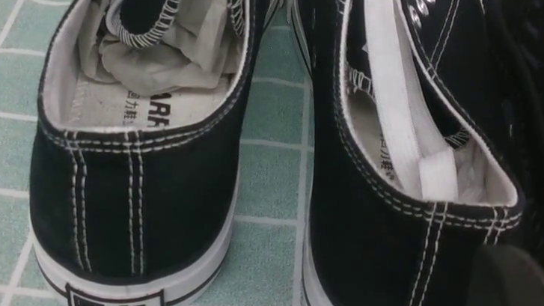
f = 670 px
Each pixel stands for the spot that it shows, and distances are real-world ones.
the point at column 471, row 227–the point at column 130, row 35 distance - 5.9 inches
depth to the point at column 198, row 53 - 10.6 inches
camera depth of the point at column 130, row 35 - 10.2 inches
the point at column 82, row 254 distance from the point at column 526, row 7 - 7.9 inches
distance camera to the point at column 471, row 227 - 7.0 inches
depth of the point at column 53, row 1 - 13.9 inches
